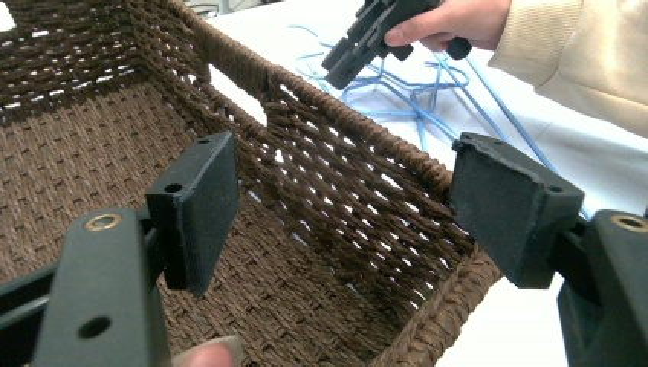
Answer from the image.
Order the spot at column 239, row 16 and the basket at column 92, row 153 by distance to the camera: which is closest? Should be the basket at column 92, row 153.
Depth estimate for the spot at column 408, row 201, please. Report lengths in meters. About 0.153 m.
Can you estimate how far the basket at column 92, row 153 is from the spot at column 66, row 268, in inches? approx 10.6 in
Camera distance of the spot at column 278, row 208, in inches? Maybe 9.9 in.
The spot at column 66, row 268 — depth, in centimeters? The camera is 5.9 cm from the spot at column 66, row 268.
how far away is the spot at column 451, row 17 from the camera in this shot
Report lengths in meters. Estimated at 0.300 m.
